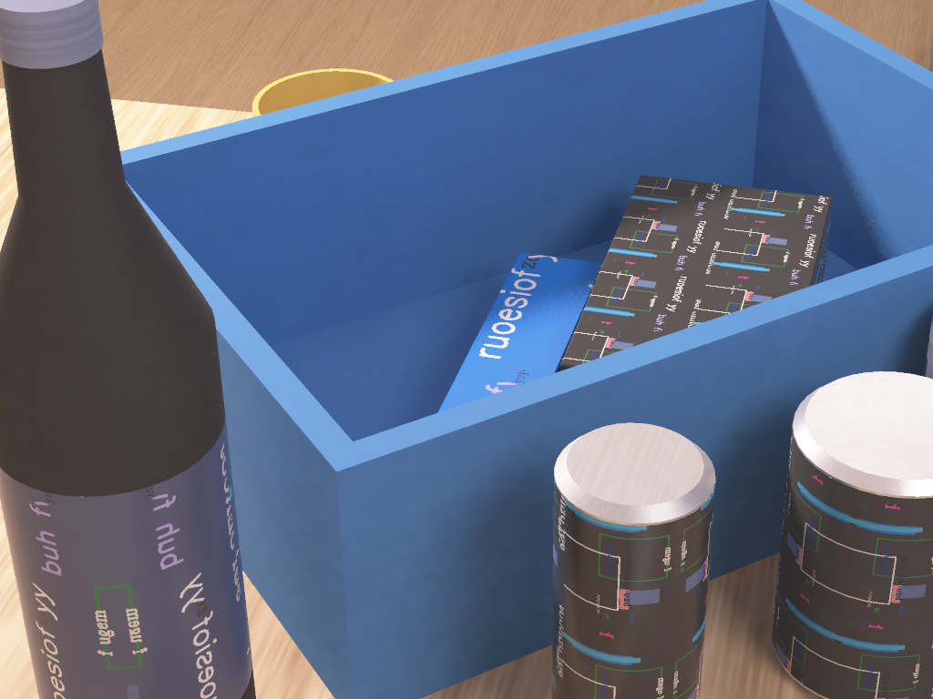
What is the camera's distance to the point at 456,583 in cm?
69.6

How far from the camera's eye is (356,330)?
92.6cm

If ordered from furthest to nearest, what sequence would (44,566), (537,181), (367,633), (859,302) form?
(537,181), (859,302), (367,633), (44,566)

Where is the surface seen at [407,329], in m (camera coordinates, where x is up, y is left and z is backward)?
(0.010, 0.029, -0.926)

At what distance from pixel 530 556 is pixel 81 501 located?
0.19 meters

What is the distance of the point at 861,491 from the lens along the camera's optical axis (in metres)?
0.65

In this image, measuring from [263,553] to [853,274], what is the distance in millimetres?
258

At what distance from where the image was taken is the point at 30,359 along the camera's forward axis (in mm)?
561

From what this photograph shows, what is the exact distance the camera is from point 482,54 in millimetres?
3093

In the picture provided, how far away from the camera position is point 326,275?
2.992 ft

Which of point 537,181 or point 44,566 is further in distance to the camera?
point 537,181

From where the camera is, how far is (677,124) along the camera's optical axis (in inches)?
38.52

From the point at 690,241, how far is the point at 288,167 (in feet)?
0.63

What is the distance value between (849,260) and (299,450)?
1.326ft

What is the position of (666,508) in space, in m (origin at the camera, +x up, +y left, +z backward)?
(-0.051, -0.064, -0.599)

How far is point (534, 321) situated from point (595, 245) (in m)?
0.14

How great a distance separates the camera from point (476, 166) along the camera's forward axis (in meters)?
0.93

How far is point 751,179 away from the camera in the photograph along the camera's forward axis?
1.02 metres

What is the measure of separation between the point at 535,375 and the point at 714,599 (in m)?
0.13

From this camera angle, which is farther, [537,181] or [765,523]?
[537,181]

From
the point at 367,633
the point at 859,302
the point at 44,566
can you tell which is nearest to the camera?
the point at 44,566

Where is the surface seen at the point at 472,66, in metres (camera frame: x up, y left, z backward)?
(0.136, -0.003, -0.903)

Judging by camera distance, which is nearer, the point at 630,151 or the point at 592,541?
the point at 592,541
